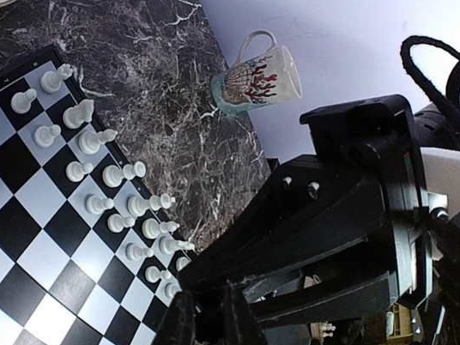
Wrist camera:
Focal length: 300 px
Looking at the picture, what's the actual width of the mug? Tell me briefly.

roughly 14.9 cm

The mug at pixel <262, 81> is how far from the board at pixel <34, 274>? Tell me briefly.

39.9 cm or so.

